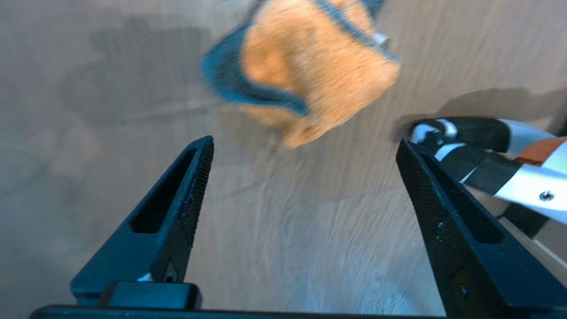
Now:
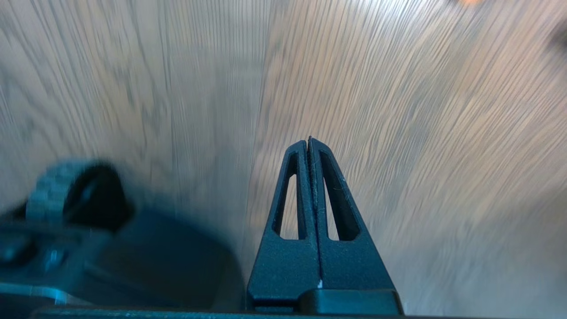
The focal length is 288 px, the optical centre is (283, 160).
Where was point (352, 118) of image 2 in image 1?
[227, 258]
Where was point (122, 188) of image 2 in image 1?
out of view
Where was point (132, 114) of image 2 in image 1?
out of view
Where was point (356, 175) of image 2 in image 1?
[257, 291]
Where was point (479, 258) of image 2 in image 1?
[398, 289]
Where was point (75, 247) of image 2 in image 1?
out of view
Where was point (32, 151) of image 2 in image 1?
out of view
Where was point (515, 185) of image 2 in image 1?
[407, 238]
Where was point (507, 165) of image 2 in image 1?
[395, 229]
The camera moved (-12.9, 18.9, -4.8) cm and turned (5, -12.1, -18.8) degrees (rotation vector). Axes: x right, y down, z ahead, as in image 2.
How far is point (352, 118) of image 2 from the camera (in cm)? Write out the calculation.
In image 1: (227, 258)
Lens distortion: small
Without the rotation = (227, 258) rotated by (-5, 12.1, 18.8) degrees = (254, 269)
Parallax in y = 269 - 118 = 151 px
Pixels from centre = 269 - 160 = 109 px
Depth = (focal length * move down - pixels from centre * move ahead) / parallax = (288 * 18.9 - 109 * (-4.8)) / 151 = (5443.2 - (-523.2)) / 151 = 5966.4 / 151 = 39.5 cm
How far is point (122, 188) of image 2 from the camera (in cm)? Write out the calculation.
In image 1: out of view, so can't triangulate
Estimated depth: about 49.2 cm
